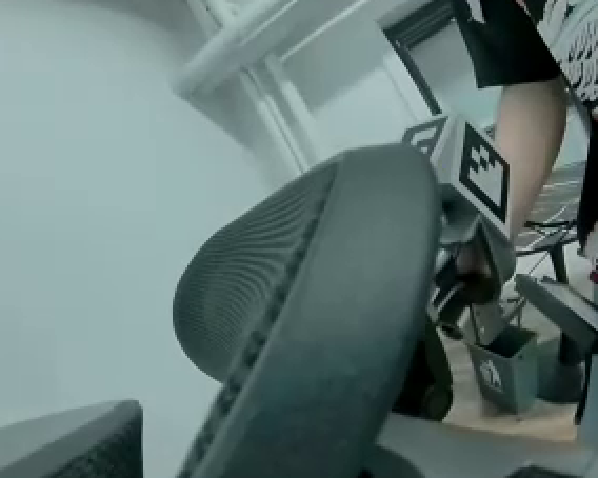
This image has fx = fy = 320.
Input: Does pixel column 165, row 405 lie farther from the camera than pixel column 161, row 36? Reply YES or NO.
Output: NO.
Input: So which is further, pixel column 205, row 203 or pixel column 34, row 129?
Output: Pixel column 205, row 203.
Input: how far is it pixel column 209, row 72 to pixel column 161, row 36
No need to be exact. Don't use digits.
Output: Fifty-four centimetres.
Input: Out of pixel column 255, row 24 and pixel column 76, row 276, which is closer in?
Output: Pixel column 76, row 276.
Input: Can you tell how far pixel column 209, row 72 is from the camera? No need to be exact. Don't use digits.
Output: One hundred sixty-nine centimetres.
